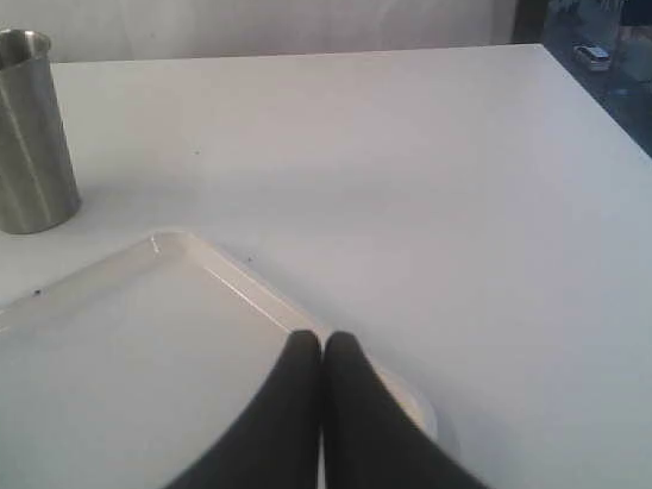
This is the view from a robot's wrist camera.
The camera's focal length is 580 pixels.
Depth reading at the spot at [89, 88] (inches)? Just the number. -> 25.8
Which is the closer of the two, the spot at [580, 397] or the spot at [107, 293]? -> spot at [580, 397]
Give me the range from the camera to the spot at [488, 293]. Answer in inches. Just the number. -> 14.4
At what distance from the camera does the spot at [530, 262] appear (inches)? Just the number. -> 15.3
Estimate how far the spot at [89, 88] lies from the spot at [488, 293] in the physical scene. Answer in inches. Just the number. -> 20.1
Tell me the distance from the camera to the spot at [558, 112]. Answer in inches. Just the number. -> 22.6
